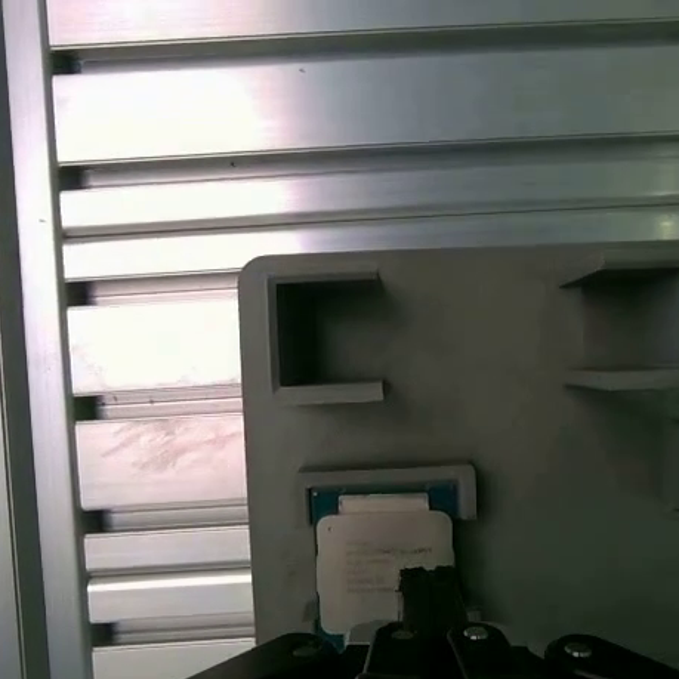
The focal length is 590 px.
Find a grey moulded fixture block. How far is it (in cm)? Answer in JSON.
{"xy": [645, 329], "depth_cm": 19.1}
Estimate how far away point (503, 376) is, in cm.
19.8
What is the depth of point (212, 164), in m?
0.202
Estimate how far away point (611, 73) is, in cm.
20.2
